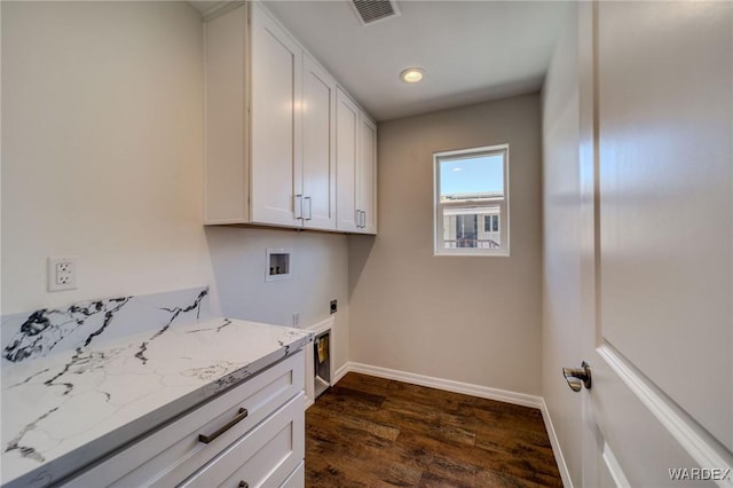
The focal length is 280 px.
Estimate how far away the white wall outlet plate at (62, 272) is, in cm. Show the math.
Edge pixels: (60, 257), (60, 291)
Real size ~ 11.6 cm
Apparent size = 291 - 257 = 34 px
Distance from the camera = focal length * real size / apparent size = 280 * 11.6 / 34 = 95.5 cm
